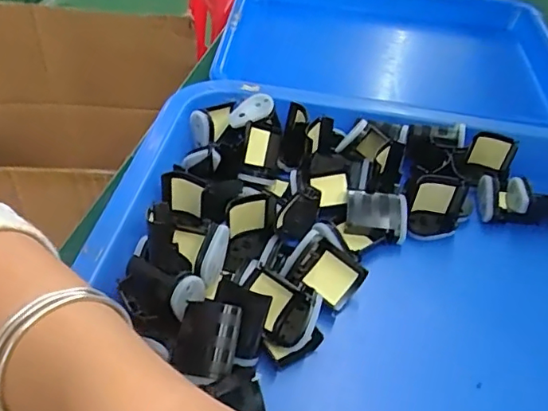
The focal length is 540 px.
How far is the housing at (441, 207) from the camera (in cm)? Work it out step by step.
Opposite edges: (433, 174), (433, 240)
True span ≈ 4.4 cm
Span in the image = 240 - 174 = 66 px
Depth = focal length × true span / span in the image = 540 × 4.4 / 66 = 36.0 cm
